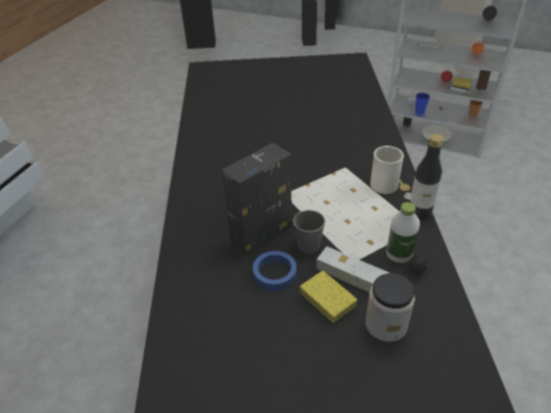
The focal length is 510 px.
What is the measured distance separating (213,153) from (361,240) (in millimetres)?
548

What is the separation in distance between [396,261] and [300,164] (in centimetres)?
43.9

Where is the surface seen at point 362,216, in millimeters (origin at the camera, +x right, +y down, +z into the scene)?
(225, 26, 1311)

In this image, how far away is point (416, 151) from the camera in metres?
2.83

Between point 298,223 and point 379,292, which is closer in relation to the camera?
point 379,292

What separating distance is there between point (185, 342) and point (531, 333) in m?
1.48

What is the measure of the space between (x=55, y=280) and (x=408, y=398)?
1755mm

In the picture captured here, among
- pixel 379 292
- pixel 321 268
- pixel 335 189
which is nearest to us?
pixel 379 292

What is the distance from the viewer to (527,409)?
172.1 cm

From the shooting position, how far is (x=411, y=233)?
44.36 inches

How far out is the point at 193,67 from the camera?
1958mm

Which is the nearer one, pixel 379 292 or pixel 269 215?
pixel 379 292

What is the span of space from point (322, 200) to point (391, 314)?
0.46 metres

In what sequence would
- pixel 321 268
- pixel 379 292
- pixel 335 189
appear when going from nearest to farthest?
pixel 379 292
pixel 321 268
pixel 335 189

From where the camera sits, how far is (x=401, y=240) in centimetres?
114.3

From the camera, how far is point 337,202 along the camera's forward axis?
1.35m

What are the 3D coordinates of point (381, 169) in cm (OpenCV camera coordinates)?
(27.6, -9.6, 132.6)

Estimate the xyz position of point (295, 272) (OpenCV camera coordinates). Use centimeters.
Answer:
(4.6, 15.1, 115.6)

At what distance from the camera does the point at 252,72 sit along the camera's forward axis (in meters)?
1.91

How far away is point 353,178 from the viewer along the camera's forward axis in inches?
56.12

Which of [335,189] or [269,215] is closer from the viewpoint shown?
[269,215]

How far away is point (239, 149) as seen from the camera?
1547 millimetres

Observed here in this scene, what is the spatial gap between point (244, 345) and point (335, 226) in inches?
15.87
